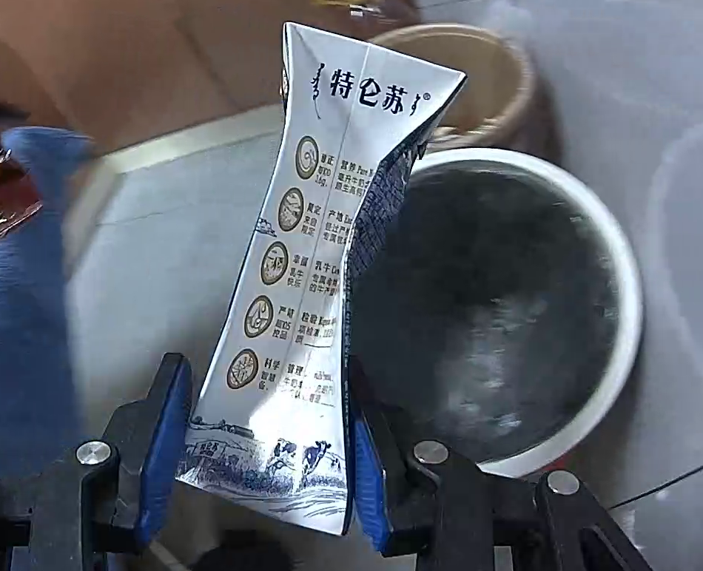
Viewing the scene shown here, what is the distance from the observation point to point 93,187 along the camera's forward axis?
105.0 cm

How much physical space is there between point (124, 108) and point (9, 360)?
91.2 cm

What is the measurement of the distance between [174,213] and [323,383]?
97.2cm

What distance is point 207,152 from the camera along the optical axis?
3.472ft

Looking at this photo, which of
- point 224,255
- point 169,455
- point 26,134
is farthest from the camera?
point 224,255

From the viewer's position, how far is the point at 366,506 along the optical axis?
0.259 ft

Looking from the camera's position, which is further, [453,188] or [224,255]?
[224,255]

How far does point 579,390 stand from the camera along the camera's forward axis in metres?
0.27

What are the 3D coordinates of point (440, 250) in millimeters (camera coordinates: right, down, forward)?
(84, -32, 421)

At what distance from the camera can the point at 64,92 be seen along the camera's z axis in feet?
2.90

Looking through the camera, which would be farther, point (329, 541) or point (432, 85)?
point (329, 541)

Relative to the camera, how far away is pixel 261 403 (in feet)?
0.33

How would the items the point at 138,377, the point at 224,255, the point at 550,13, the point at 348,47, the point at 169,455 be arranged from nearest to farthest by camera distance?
1. the point at 169,455
2. the point at 348,47
3. the point at 550,13
4. the point at 138,377
5. the point at 224,255

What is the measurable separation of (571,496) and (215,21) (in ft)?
2.96

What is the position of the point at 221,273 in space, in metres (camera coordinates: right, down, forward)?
(-0.239, -0.022, 0.821)

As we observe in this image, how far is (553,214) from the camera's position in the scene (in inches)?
12.46

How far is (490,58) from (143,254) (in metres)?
0.80

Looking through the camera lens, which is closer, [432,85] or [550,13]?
[432,85]

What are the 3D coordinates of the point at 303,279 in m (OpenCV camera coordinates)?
(-0.011, -0.001, 0.107)

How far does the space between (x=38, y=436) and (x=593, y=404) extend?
33.7 centimetres

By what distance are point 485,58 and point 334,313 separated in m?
0.54

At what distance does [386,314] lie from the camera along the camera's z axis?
429 millimetres

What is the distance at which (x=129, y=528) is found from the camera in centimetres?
5.9
